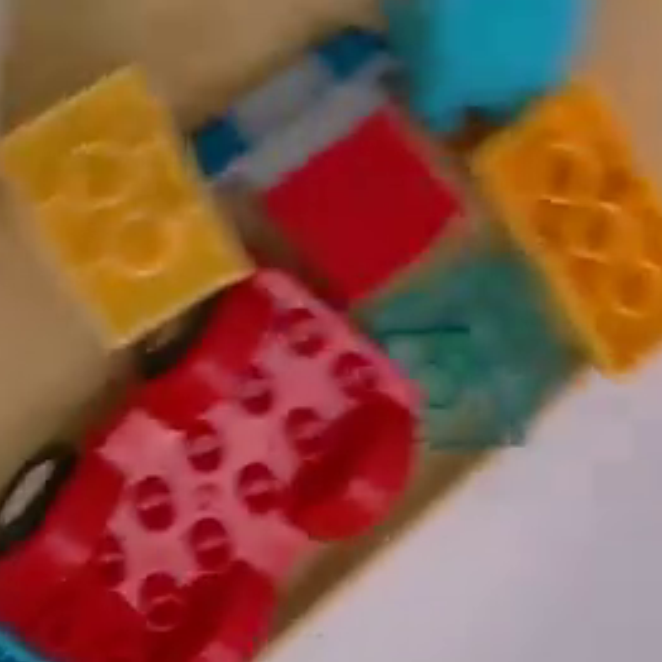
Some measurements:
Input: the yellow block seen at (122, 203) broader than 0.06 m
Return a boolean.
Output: false
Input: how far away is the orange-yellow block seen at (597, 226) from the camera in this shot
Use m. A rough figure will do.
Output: approximately 0.22 m
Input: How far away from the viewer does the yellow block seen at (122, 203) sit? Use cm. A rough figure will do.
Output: approximately 20 cm
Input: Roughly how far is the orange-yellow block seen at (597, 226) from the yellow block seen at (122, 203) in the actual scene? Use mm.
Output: approximately 106 mm
